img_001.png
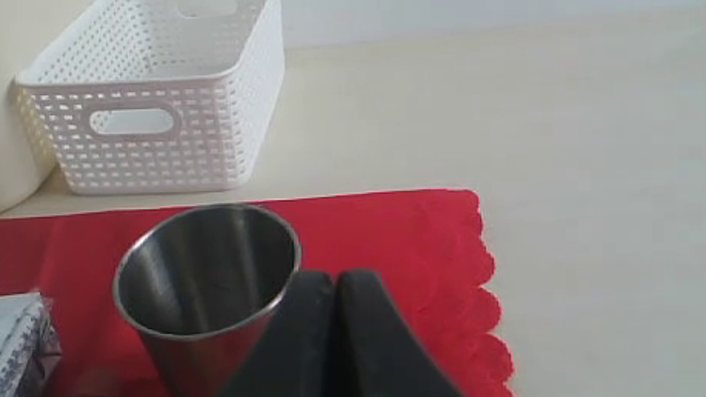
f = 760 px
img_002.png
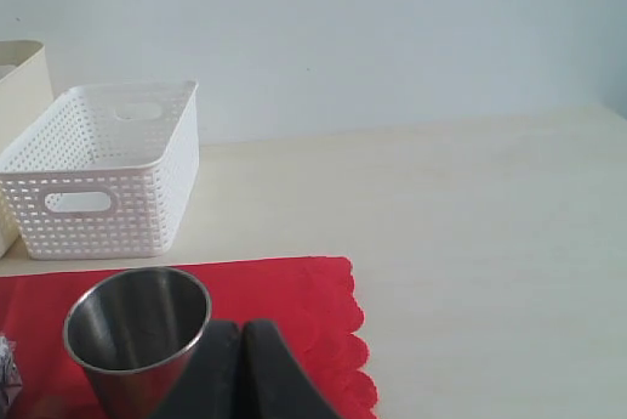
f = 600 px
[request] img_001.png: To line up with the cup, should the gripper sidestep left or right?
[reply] left
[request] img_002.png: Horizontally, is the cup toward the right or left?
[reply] left
